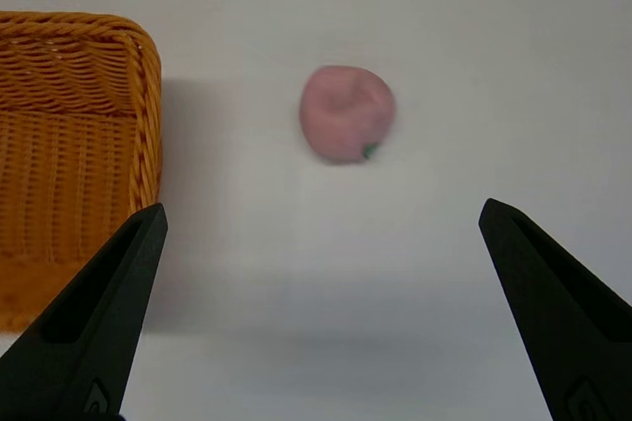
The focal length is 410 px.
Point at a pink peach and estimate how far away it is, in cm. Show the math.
Position in the image: (347, 113)
Edges: (326, 159), (363, 69)
Span in the image = sqrt((363 - 326)**2 + (159 - 69)**2) = 97 px
Actual span ~ 6.7 cm
Distance from the camera = focal length * actual span / span in the image = 410 * 6.7 / 97 = 28.3 cm
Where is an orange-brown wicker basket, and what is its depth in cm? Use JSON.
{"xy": [4, 171], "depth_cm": 32.7}
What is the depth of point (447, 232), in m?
0.32
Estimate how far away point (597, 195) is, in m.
0.31
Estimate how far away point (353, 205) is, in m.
0.32
